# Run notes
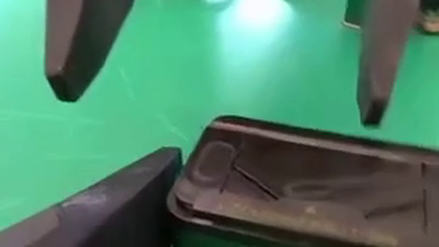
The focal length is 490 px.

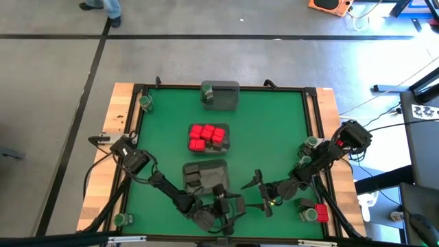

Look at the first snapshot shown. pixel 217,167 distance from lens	94 mm
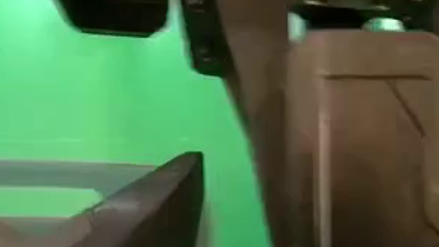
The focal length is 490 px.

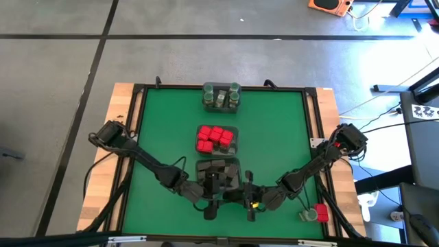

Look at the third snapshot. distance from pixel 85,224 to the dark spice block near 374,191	48 mm
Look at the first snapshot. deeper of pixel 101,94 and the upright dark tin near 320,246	pixel 101,94
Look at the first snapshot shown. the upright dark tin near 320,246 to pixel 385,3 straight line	61 mm
